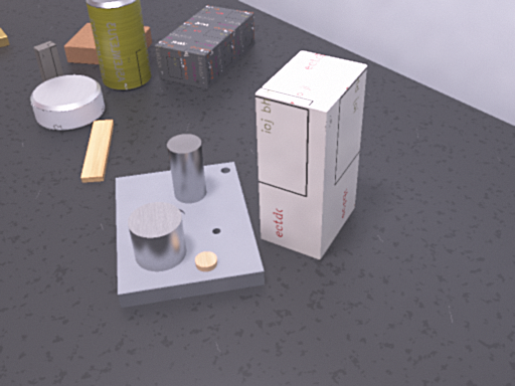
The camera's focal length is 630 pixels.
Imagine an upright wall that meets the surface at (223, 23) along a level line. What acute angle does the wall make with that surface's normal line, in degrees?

0 deg.

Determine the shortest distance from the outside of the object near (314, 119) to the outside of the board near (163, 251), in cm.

0.8 cm.

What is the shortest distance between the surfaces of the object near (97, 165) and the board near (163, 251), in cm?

2.6 cm.

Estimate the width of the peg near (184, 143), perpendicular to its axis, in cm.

3.3 cm.

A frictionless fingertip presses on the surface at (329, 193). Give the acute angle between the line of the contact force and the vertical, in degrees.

90 deg.

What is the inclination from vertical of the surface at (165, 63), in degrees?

0 deg.

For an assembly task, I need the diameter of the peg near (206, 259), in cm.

1.9 cm.

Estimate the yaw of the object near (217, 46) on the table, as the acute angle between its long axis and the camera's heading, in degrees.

27 deg.

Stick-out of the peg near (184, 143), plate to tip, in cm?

6.1 cm.

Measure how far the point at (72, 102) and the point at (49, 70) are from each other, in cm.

10.5 cm.

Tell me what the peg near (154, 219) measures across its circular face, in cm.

4.7 cm.

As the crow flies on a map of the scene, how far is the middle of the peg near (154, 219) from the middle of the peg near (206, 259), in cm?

4.5 cm.

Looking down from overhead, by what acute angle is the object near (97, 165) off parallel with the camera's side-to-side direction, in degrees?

85 deg.

